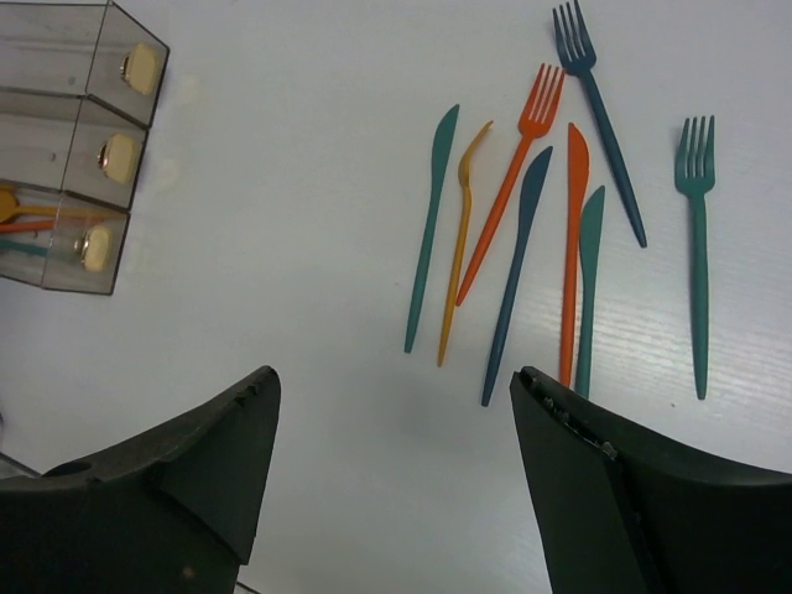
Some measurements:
If a cursor moved straight across the picture from right to left, would it pass the teal utensil @ (537, 170) before the teal-green utensil @ (694, 167)?
(a) yes
(b) no
b
Should an alarm that triggers when the teal utensil @ (537, 170) is right of the gripper in the camera view stay silent?
(a) no
(b) yes
a
When packing items in order from the camera's right side to its left side, would the gripper be packed after the curved yellow-orange handle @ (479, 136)?
(a) no
(b) yes
b
Would a hand coming straight in from the right edge of the frame pass the teal-green utensil @ (694, 167)'s horizontal position before reaching the curved yellow-orange handle's?
(a) no
(b) yes
b
